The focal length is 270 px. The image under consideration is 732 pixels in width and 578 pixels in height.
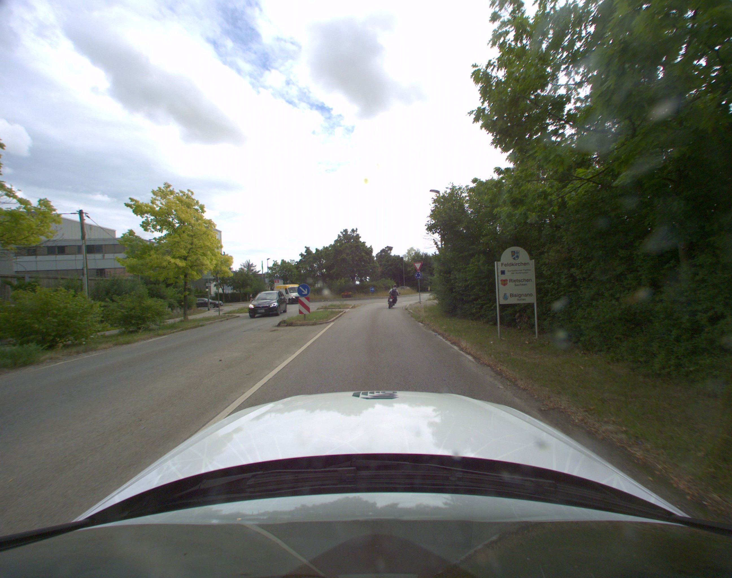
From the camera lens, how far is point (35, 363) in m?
6.61

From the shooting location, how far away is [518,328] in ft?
30.1

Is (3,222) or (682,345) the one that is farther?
(3,222)

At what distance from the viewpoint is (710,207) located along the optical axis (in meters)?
3.55

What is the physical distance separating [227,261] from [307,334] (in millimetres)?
10913

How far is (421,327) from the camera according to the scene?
1061 centimetres

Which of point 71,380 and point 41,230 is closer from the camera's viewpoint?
point 71,380

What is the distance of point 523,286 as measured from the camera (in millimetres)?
7722

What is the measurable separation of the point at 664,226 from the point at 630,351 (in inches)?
85.6

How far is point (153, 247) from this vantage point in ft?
46.3

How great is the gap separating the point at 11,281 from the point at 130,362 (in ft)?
48.4

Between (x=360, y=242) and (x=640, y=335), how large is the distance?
36104 millimetres

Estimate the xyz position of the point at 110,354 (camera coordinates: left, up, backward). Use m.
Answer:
(7.41, -1.89, -7.78)

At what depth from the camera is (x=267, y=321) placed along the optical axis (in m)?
14.9

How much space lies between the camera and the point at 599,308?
17.2 ft

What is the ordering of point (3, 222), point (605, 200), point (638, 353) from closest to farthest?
point (638, 353), point (605, 200), point (3, 222)

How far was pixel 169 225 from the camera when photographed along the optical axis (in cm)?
1416

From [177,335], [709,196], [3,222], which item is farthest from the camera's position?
[177,335]

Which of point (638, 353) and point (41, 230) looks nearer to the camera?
point (638, 353)

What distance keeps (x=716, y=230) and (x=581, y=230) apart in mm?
2225

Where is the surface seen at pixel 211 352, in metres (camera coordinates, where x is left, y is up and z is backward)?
(4.13, -1.66, -7.11)

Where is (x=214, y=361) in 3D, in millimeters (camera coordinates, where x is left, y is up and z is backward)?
(3454, -1613, -6041)

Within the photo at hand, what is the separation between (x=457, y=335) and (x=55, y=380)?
9.18 m
